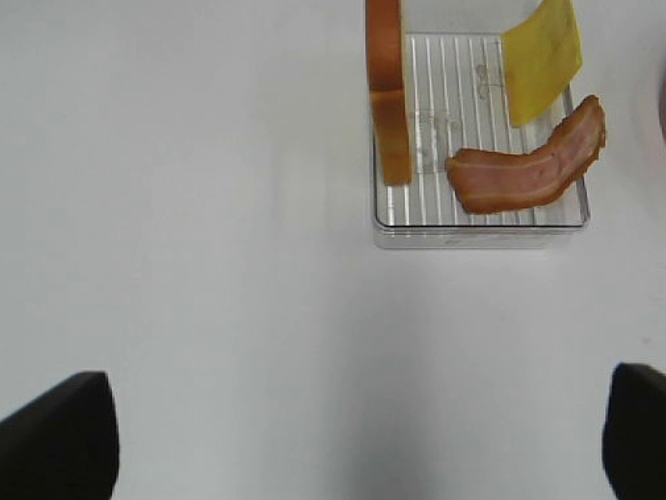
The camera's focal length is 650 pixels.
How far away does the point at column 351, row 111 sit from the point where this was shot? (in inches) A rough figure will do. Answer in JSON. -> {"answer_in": 18}
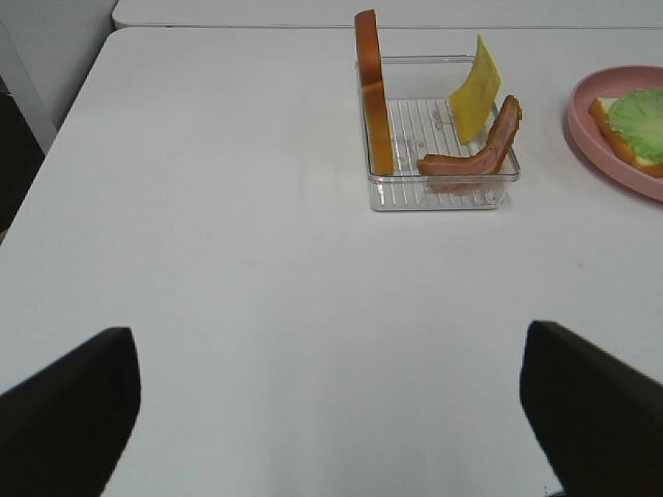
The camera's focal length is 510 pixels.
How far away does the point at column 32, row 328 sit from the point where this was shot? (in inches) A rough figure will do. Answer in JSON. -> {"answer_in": 16}
